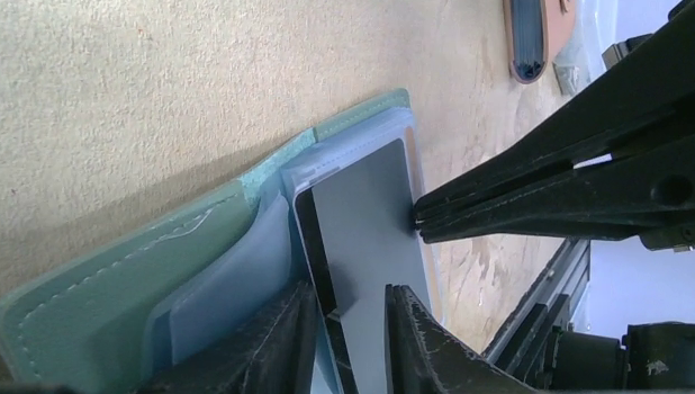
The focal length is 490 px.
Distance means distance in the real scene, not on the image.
The spot at pixel (92, 244) and the spot at pixel (463, 316) are 23 cm apart.
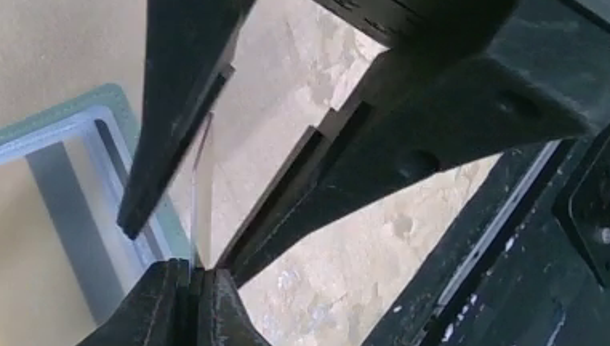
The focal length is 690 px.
The spot at pixel (596, 156) and the spot at pixel (157, 241) are 31 cm apart.
